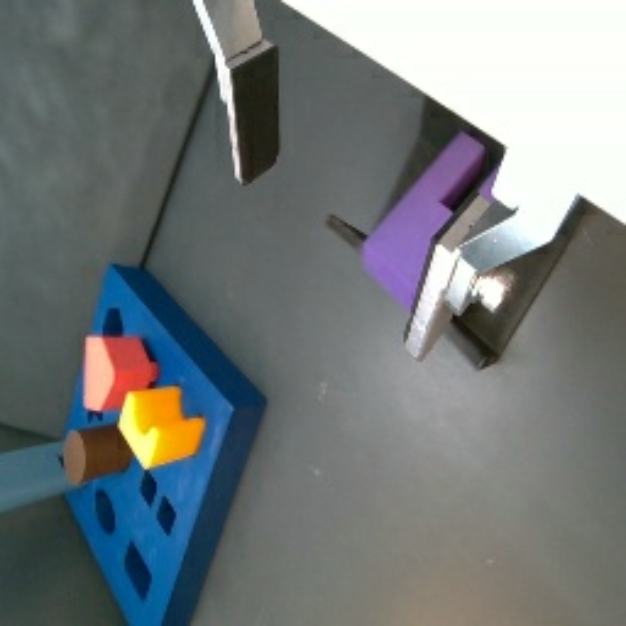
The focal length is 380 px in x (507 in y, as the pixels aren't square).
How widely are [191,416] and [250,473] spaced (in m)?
0.076

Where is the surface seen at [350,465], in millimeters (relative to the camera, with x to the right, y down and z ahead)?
(39, 96, 326)

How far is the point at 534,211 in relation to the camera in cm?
8.9

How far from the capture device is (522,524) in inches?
10.13

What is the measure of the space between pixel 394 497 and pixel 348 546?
0.055m

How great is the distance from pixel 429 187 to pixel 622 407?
15.5cm

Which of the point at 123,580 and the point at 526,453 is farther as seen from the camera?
the point at 123,580

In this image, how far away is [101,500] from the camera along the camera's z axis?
451 mm

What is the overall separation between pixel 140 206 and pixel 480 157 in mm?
377

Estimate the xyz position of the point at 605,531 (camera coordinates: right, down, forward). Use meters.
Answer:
(0.184, 0.100, 0.234)

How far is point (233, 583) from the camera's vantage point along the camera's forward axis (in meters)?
0.392

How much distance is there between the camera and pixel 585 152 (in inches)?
2.44

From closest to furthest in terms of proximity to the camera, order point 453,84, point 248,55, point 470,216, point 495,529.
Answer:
point 453,84 < point 470,216 < point 248,55 < point 495,529

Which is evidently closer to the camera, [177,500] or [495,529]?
[495,529]

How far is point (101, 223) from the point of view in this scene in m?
0.458

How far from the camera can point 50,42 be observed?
0.393m

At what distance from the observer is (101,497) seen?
451 millimetres

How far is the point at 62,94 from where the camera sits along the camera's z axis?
1.340 feet

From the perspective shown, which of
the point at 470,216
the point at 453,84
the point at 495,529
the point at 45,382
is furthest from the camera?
the point at 45,382

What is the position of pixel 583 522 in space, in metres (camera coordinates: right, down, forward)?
(0.175, 0.098, 0.239)

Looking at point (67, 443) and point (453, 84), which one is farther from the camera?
point (67, 443)

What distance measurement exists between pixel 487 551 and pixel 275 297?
236 mm

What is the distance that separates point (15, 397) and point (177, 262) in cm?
27.5
